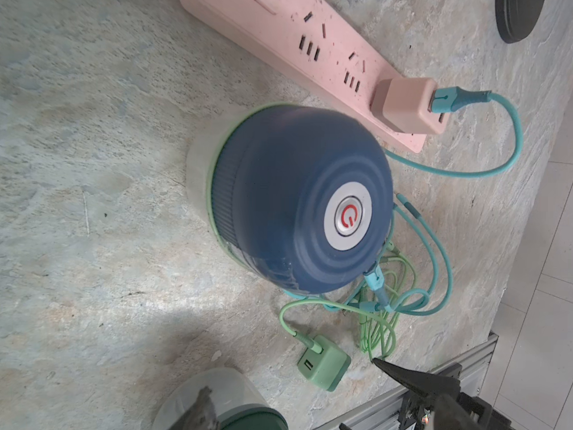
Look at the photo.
### Checking: how far is the point at (133, 233) from my camera right now? A rough figure will do. Reply in plain English.
The point at (133, 233) sits 19 centimeters from the camera.

### Which one is more distant from the lens: the point at (448, 59) or the point at (434, 106)? Reply in plain English.
Between the point at (448, 59) and the point at (434, 106), the more distant from the lens is the point at (448, 59).

### Give the depth of the point at (226, 182) relative to the camera. A rough figure will do. Reply in plain English.
The distance from the camera to the point at (226, 182) comes out to 14 centimeters.

### Need the closer of the point at (385, 320) and the point at (173, 275) to the camera. Reply in plain English.
Between the point at (173, 275) and the point at (385, 320), the nearer to the camera turns out to be the point at (173, 275).

